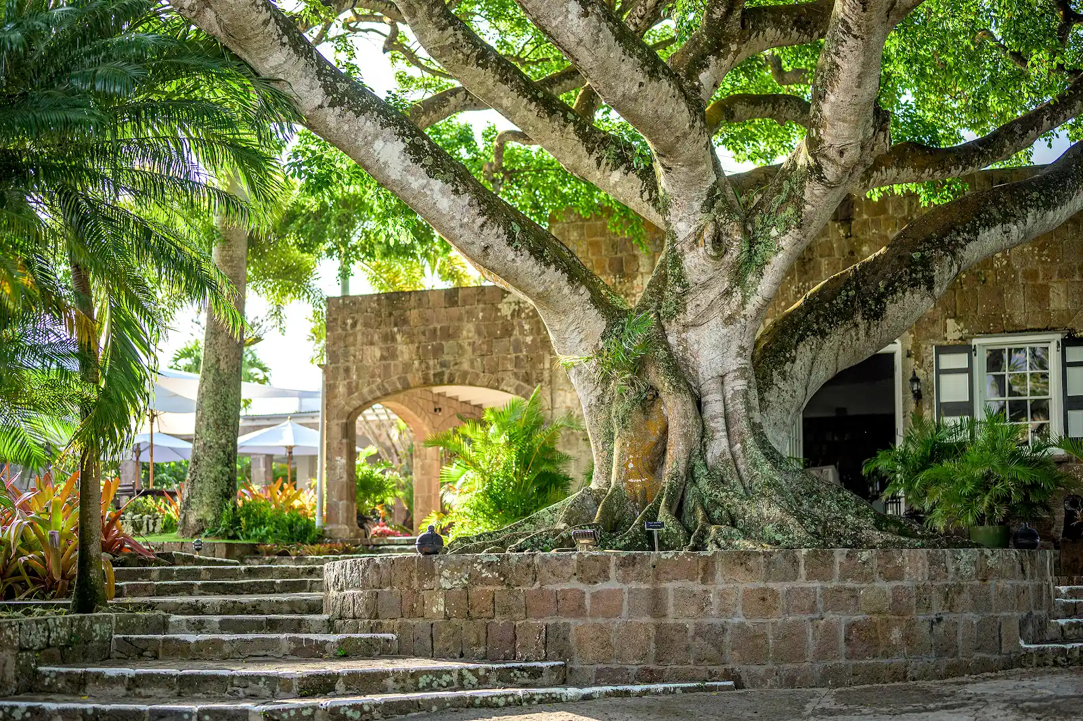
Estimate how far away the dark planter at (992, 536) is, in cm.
1039.8
